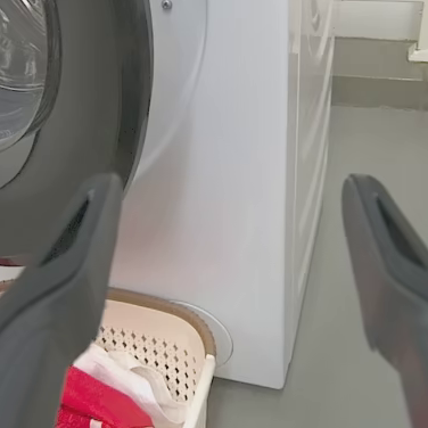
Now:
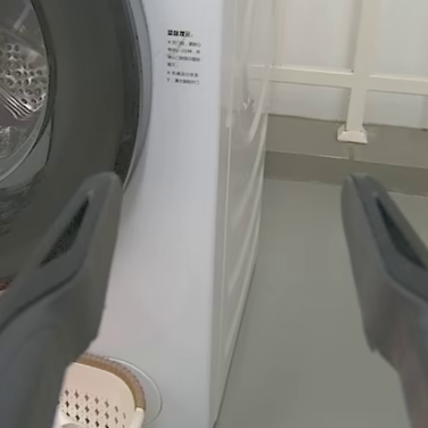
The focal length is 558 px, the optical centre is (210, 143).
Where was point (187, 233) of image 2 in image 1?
[253, 169]
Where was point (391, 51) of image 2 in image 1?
out of view
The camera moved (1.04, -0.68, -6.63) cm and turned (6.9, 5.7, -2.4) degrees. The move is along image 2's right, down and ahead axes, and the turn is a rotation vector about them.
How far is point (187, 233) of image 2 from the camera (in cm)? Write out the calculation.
Match in image 1: (253, 169)
Lens distortion: small
With the camera's turn undone = (253, 169) rotated by (-6.9, -5.7, 2.4) degrees = (195, 238)
Shift in x = 195 - 187 = 8 px, too small to triangulate
Estimated depth ≈ 54.0 cm
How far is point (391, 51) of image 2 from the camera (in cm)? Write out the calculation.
Match in image 1: out of view, so can't triangulate
Estimated depth ≈ 144.5 cm
